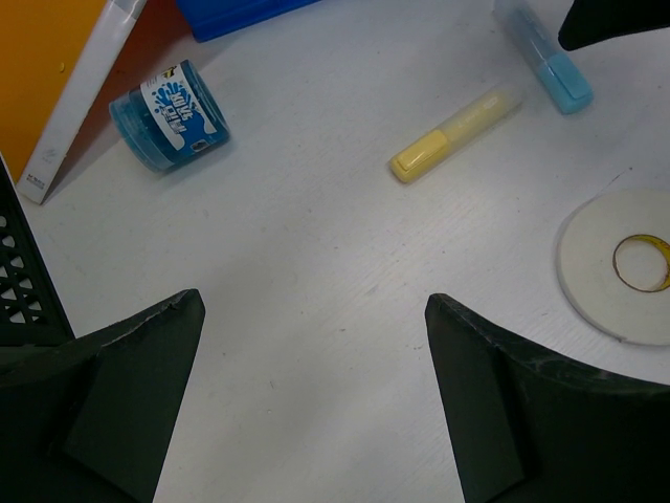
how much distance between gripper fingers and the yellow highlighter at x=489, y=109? ~9.9 inches
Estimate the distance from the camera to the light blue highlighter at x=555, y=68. ~12.4 inches
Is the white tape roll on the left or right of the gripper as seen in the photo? right
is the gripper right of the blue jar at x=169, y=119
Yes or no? yes
